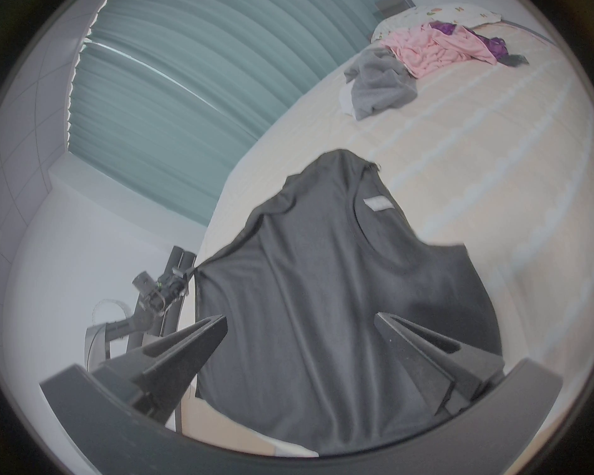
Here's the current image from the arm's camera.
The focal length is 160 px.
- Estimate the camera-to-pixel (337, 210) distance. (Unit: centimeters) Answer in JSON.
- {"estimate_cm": 22.9}
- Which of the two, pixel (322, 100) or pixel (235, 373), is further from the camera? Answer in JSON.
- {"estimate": "pixel (322, 100)"}
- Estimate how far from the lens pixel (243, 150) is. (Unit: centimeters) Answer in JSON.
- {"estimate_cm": 151.5}
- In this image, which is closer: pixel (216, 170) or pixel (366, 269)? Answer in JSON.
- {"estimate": "pixel (366, 269)"}
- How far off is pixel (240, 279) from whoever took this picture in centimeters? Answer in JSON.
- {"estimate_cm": 35.1}
